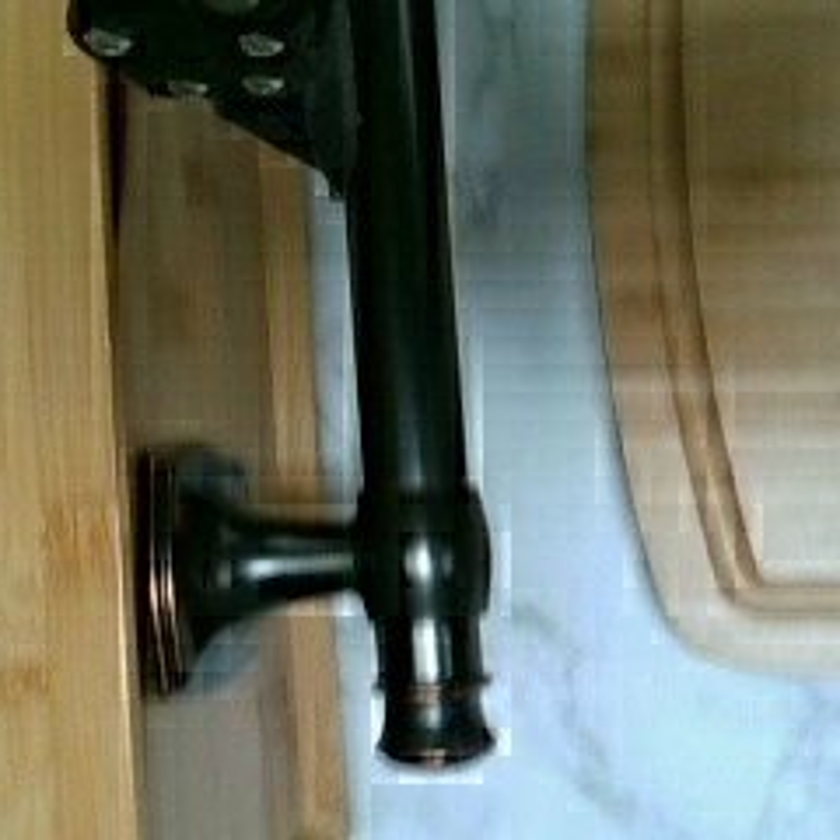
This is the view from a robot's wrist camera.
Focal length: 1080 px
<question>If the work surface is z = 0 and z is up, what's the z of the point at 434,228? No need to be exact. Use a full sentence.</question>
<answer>The point at 434,228 is 8 cm above the work surface.</answer>
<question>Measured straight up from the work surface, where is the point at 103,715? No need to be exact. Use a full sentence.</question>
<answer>Relative to the work surface, the height of the point at 103,715 is 13 cm.</answer>
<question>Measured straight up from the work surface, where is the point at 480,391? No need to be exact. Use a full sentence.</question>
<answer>Relative to the work surface, the height of the point at 480,391 is 0 cm.</answer>
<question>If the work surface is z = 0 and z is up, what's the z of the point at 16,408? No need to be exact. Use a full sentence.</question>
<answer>Relative to the work surface, the height of the point at 16,408 is 13 cm.</answer>
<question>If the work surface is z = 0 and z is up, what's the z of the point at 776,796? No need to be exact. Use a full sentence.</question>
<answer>The point at 776,796 is 0 cm above the work surface.</answer>
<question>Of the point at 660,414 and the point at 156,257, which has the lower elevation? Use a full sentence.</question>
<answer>Of the point at 660,414 and the point at 156,257, the point at 660,414 is lower.</answer>
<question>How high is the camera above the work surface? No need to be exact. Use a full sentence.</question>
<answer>The camera is 30 cm above the work surface.</answer>
